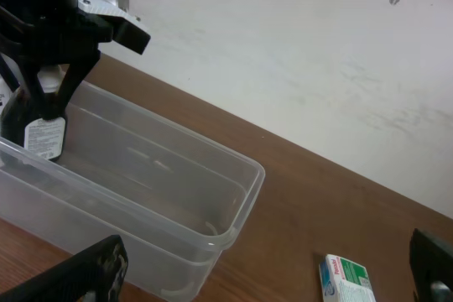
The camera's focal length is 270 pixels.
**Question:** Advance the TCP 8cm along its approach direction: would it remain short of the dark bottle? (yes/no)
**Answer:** Yes.

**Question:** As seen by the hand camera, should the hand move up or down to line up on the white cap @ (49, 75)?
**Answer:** Up.

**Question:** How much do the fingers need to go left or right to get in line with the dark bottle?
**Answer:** Left 20.9cm.

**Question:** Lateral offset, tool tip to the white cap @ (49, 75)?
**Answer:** Left 17.8cm.

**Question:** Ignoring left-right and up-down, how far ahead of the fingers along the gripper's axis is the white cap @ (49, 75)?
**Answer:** 16.3cm.

